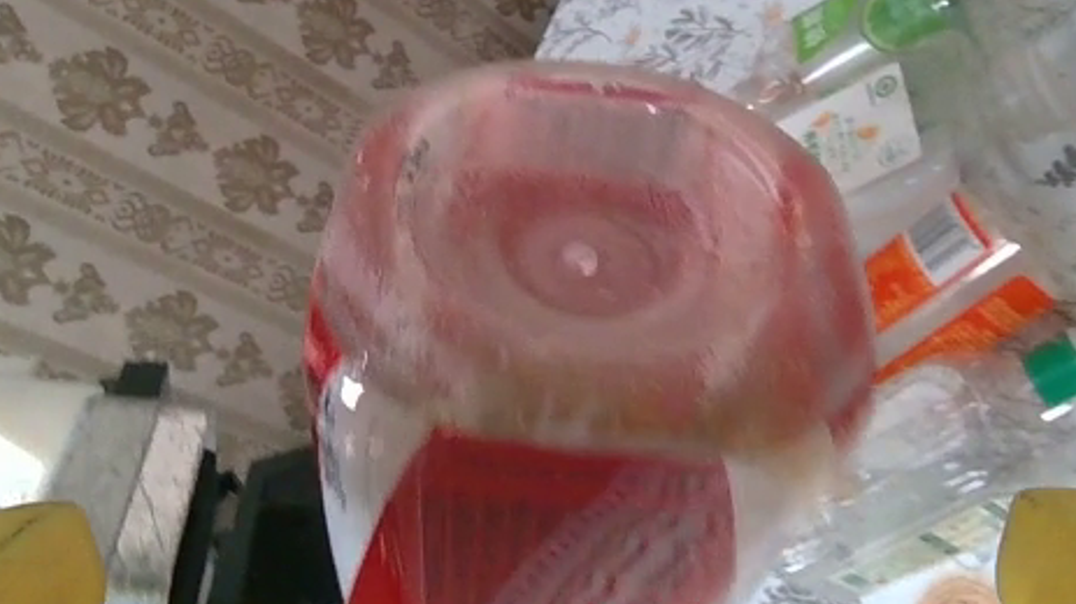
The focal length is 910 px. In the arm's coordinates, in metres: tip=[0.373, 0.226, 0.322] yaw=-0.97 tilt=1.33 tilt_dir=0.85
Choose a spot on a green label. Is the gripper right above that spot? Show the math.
Green label: pixel (819, 24)
Going straight down, the gripper lands at: (697, 598)
Gap right in the image ≈ -0.025 m, after correcting for the viewing angle (in raw pixels, the point is right of the landing spot)
Gap up in the image ≈ 0.356 m
Image right, in the arm's axes = (cos(yaw), sin(yaw)) = (cos(-0.97), sin(-0.97)) = (0.565, -0.825)
Image up, in the arm's axes = (-sin(yaw), cos(yaw)) = (0.825, 0.565)
Move = gap right × image right + gap up × image up = -0.025 × (0.565, -0.825) + 0.356 × (0.825, 0.565) = (0.280, 0.222) m
Target = tip + move = (0.373, 0.226) + (0.280, 0.222) = (0.653, 0.448) m
Length of the move = √(0.280² + 0.222²) = 0.357 m
Lined up (within 0.02 m)? 0.357 ≥ 0.02, so no
